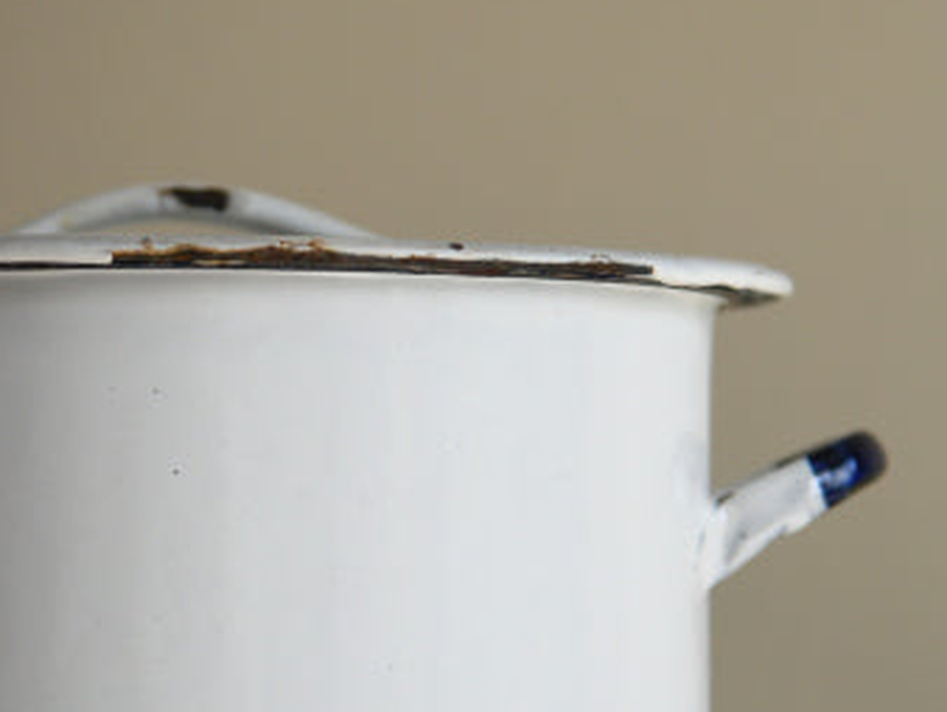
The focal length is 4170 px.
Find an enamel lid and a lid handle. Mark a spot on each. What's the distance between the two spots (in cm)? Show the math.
Enamel lid: at (183, 250), depth ≈ 90.2 cm
Lid handle: at (197, 206), depth ≈ 102.2 cm
Gap in the image plane ≈ 1.9 cm
Depth gap = 102.2 - 90.2 = 12.0 cm
Distance = sqrt(gap in the image plane^2 + depth gap^2) = sqrt(1.9^2 + 12.0^2) = 12.1 cm
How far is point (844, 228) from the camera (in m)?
1.29
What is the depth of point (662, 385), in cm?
95.7
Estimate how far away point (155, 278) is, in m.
0.91
